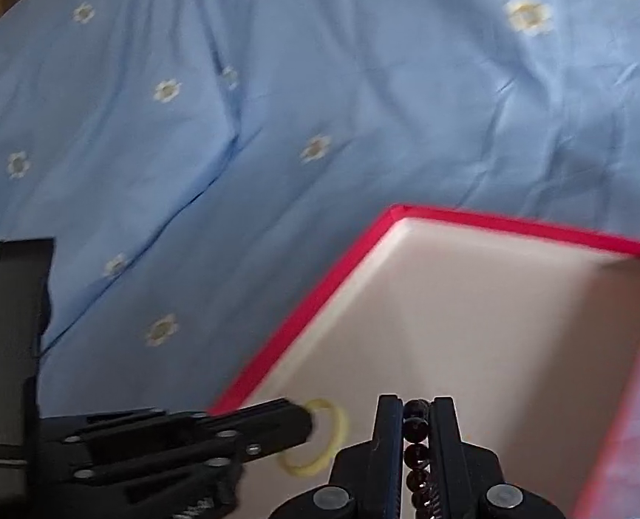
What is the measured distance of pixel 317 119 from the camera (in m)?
0.63

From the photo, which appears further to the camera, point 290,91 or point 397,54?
point 290,91

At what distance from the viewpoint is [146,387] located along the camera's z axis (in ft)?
1.35

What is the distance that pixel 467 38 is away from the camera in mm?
436

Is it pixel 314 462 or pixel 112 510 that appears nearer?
pixel 112 510

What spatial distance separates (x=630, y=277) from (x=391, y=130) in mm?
360

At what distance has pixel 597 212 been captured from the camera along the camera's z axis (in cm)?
29.0

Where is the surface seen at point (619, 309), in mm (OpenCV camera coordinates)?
(168, 27, 216)

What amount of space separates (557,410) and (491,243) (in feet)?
0.44

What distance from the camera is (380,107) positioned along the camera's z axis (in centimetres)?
54.1

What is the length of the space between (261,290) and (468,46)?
13.26 inches

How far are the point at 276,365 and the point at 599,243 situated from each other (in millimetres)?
222

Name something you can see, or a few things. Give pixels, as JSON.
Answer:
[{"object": "yellow ring-shaped hair tie", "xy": [327, 434]}, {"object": "dark beaded bracelet", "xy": [417, 460]}]

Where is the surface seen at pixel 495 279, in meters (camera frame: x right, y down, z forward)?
(0.114, 0.012, 0.280)

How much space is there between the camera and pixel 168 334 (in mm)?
461

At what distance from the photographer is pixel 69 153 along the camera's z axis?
0.68 meters

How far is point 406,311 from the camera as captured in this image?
29.9 centimetres

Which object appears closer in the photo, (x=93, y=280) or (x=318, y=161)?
(x=318, y=161)
